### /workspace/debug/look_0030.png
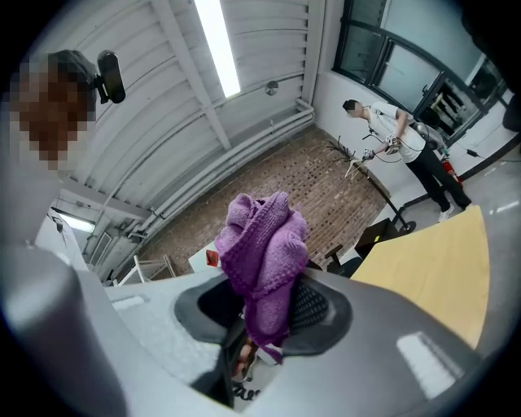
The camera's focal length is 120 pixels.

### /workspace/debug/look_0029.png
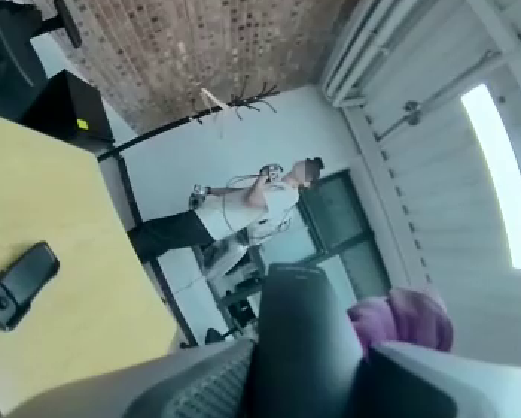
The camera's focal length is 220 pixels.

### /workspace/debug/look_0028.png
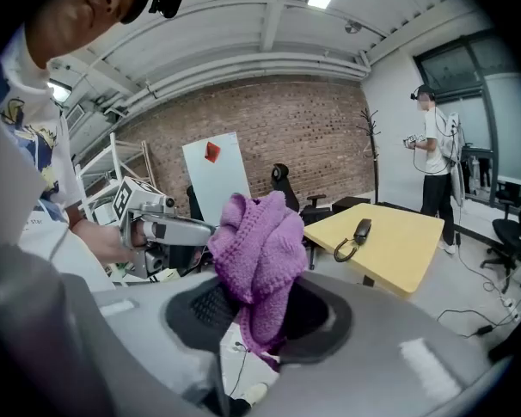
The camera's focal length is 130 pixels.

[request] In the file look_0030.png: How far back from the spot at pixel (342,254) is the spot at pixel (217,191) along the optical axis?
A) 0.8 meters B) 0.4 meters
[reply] B)
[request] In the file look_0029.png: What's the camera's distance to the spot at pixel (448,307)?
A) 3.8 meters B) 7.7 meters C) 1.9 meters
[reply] C)
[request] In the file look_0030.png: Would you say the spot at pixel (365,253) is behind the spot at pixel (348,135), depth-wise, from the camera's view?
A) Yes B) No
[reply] B)
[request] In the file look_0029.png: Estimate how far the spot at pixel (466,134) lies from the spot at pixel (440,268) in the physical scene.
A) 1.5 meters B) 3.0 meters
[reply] A)
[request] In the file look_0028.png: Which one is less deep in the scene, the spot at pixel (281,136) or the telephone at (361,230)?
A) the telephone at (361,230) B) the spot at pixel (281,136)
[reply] A)
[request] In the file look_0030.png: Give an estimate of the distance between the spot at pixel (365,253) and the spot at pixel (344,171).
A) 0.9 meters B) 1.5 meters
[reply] B)
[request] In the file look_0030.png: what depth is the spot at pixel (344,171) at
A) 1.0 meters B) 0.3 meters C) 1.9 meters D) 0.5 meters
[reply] C)
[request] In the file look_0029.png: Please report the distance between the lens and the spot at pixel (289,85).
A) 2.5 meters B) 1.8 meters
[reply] A)
